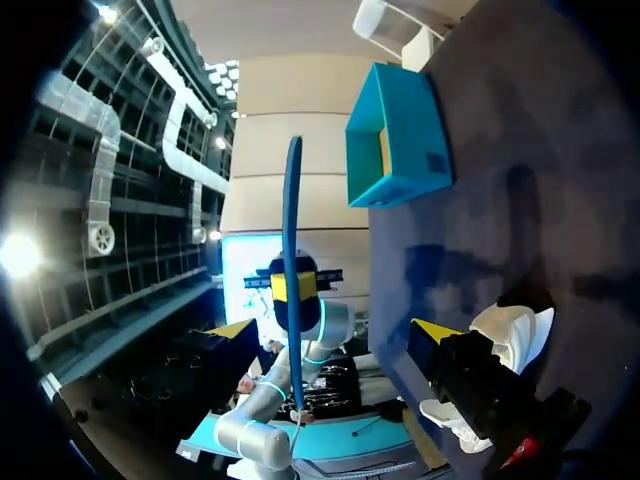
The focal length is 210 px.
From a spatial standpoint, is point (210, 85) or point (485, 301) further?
point (210, 85)

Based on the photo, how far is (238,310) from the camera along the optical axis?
5.708 feet

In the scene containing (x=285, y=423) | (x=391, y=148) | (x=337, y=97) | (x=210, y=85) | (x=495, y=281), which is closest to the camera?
(x=495, y=281)

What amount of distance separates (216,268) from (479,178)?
6.238m

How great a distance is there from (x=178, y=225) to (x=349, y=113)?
15.855 ft

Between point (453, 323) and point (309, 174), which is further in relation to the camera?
point (309, 174)

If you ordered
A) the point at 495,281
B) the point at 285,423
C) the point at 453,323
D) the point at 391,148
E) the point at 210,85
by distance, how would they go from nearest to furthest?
the point at 495,281
the point at 391,148
the point at 453,323
the point at 285,423
the point at 210,85

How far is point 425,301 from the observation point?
0.483 m

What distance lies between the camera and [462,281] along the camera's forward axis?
1.141 feet

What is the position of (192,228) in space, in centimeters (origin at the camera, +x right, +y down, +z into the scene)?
(-368.5, -45.7, 456.9)

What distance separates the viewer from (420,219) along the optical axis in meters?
0.503

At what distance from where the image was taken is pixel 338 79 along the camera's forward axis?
72.37 inches

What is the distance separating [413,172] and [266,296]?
1.734 metres

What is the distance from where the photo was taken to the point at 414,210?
533 millimetres

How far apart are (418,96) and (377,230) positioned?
55.2 cm

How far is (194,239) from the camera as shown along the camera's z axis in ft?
15.307

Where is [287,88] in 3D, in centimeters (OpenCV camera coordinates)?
(-53.0, -178.1, 185.0)

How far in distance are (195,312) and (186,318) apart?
0.403 meters

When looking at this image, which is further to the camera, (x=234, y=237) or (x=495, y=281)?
(x=234, y=237)

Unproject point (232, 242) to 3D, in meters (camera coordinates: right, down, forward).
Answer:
(-0.921, -0.032, 1.749)

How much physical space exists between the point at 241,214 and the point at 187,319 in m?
4.287

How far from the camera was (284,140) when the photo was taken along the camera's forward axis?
2.094 meters

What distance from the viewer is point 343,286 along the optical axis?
207.3 centimetres
